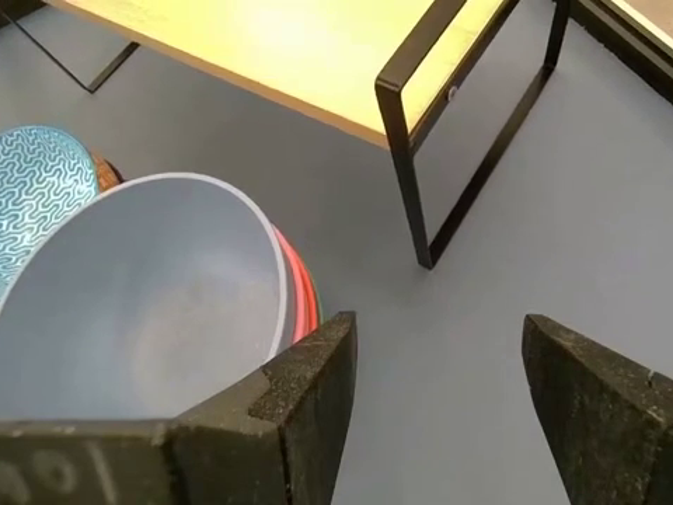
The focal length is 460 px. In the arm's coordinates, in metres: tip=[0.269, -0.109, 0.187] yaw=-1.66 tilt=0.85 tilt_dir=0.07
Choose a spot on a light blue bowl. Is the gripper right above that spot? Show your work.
Light blue bowl: at (24, 181)
Spot straight below the gripper: (472, 430)
Error right in the picture ≈ -0.275 m
Error up in the picture ≈ 0.144 m
Picture right, in the arm's axes = (cos(yaw), sin(yaw)) = (cos(-1.66), sin(-1.66)) = (-0.089, -0.996)
Picture up, in the arm's axes = (-sin(yaw), cos(yaw)) = (0.996, -0.089)
Move = error right × picture right + error up × picture up = -0.275 × (-0.089, -0.996) + 0.144 × (0.996, -0.089) = (0.168, 0.261) m
Goal = tip + move = (0.269, -0.109) + (0.168, 0.261) = (0.437, 0.152) m
Length of the move = √(0.168² + 0.261²) = 0.310 m
Lined up (within 0.02 m)? 0.310 ≥ 0.02, so no
